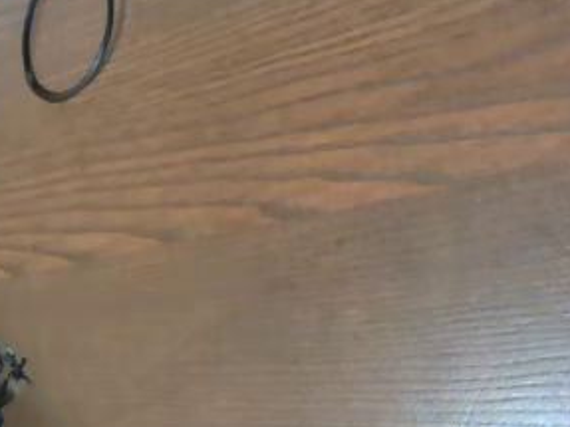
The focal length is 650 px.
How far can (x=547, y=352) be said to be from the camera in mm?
282

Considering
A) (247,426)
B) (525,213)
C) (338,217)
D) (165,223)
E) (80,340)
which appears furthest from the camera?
(80,340)

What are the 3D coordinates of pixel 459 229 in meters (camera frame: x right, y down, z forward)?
(0.082, 0.007, 0.303)

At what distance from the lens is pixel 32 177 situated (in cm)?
48.2

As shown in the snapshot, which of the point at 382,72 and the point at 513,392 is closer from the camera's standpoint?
the point at 513,392

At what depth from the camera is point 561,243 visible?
0.913 ft

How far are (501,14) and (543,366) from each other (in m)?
0.158

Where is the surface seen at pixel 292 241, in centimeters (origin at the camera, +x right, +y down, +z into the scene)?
(0.5, 1.5, 35.4)

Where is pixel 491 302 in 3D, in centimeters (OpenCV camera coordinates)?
(9.4, 4.0, 29.5)

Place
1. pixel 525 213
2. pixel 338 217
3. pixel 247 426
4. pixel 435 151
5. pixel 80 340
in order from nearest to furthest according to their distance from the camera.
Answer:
pixel 525 213
pixel 435 151
pixel 338 217
pixel 247 426
pixel 80 340

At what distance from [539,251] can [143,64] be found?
269mm

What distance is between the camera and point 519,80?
28.7 cm

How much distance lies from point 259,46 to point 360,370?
0.611 feet

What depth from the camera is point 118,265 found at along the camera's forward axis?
0.429 metres

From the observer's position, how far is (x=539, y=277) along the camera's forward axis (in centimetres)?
28.4

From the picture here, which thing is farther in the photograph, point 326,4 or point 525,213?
point 326,4

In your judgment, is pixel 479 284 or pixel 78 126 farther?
pixel 78 126

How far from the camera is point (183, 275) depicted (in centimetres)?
39.8

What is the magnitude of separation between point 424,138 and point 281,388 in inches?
6.16

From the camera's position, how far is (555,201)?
280 mm

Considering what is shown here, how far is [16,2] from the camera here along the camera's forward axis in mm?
496

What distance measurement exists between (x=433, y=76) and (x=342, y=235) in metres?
0.093

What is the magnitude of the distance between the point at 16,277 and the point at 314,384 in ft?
0.872
